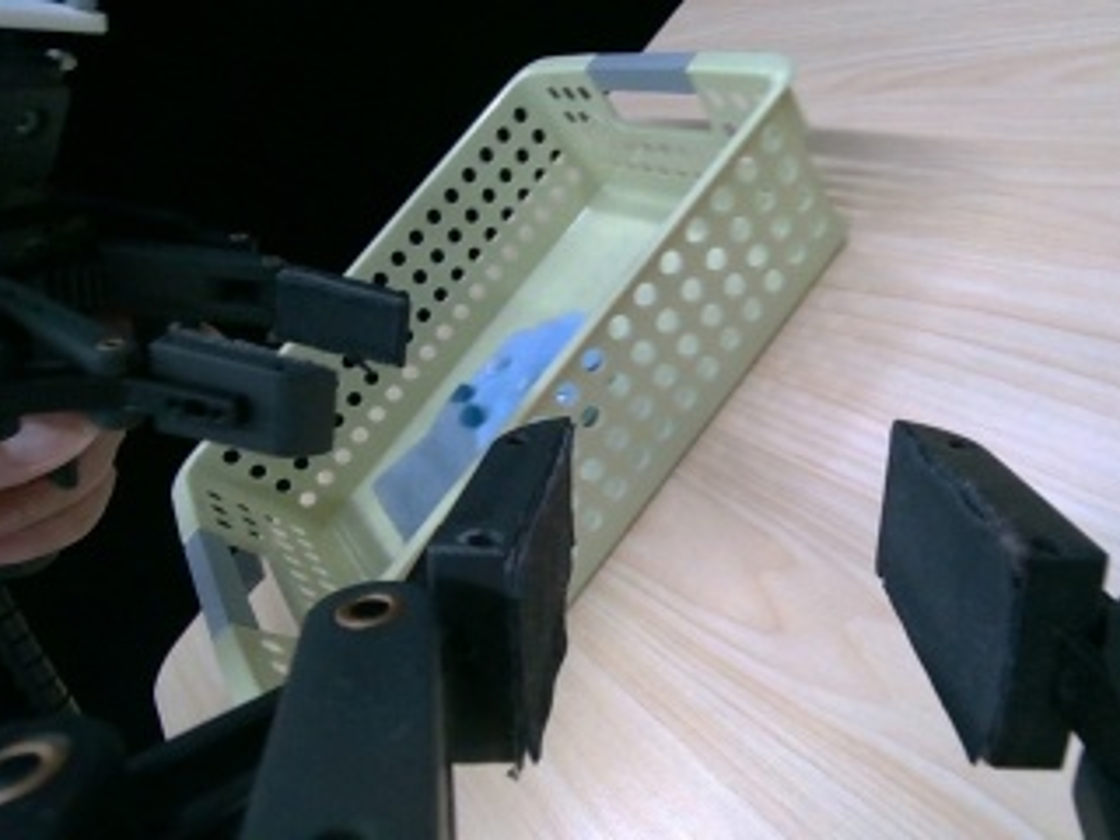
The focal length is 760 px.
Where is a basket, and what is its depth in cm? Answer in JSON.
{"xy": [607, 250], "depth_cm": 43.1}
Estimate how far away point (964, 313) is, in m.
0.28
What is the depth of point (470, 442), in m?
0.36
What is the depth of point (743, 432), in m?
0.30
